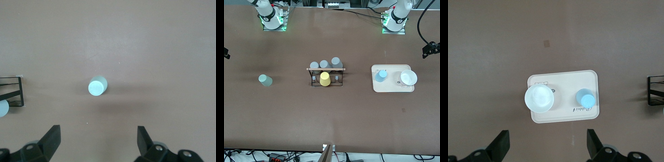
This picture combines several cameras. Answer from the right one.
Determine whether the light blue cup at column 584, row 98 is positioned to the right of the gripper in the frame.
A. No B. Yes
B
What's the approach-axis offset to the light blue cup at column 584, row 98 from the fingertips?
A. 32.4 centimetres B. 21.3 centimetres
A
